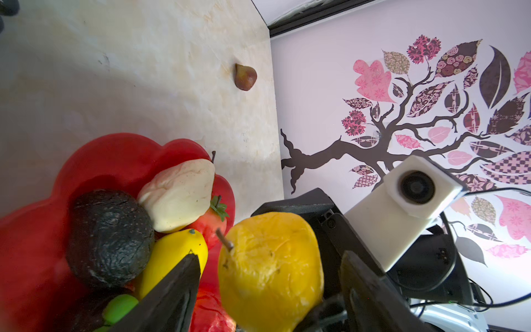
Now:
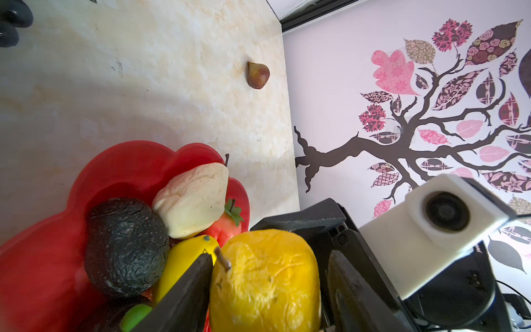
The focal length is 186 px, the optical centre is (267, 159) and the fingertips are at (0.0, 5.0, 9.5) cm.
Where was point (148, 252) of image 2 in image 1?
[134, 242]
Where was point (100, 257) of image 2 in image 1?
[83, 247]
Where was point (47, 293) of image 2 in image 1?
[26, 282]
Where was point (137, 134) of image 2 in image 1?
[123, 128]
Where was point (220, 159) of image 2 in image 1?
[207, 156]
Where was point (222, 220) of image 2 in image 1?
[208, 215]
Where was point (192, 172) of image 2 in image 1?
[178, 167]
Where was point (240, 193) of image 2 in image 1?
[226, 190]
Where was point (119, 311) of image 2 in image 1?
[102, 301]
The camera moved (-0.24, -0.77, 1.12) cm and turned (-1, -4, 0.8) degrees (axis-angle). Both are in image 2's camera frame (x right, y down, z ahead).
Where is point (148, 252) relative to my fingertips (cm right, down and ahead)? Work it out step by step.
In image 1: (134, 242)
Lens distortion: small
With the camera's turn undone = (134, 242) rotated by (1, 4, -0.8) degrees = (155, 236)
Shift in y = 236 - 252 = -16 px
Pixels from centre = 236 - 159 = 77 px
Depth = (focal length * move down - pixels from centre * move ahead) / shift = (186 * (-0.77) - 77 * 1.12) / (-16) = (-143.22 - 86.24) / (-16) = -229.46 / (-16) = 14.3 cm
Right of the camera ≈ -9.2 cm
Down from the camera ≈ 6.8 cm
From the fingertips = (right, down, depth) - fingertips = (-9.2, 6.8, 14.3) - (0.0, 5.0, 9.5) = (-9.2, 1.8, 4.8) cm
Is that point where the fingertips would close? no
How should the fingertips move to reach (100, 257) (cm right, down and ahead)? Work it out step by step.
In image 1: (83, 247)
Lens distortion: small
With the camera's turn undone = (83, 247) rotated by (1, 4, -0.8) degrees = (109, 240)
Shift in y = 240 - 257 = -17 px
Pixels from centre = 240 - 159 = 81 px
Depth = (focal length * move down - pixels from centre * move ahead) / shift = (186 * (-0.77) - 81 * 1.12) / (-17) = (-143.22 - 90.72) / (-17) = -233.94 / (-17) = 13.8 cm
Right of the camera ≈ -12.5 cm
Down from the camera ≈ 6.9 cm
From the fingertips = (right, down, depth) - fingertips = (-12.5, 6.9, 13.8) - (0.0, 5.0, 9.5) = (-12.5, 1.9, 4.3) cm
Is that point where the fingertips would close? no
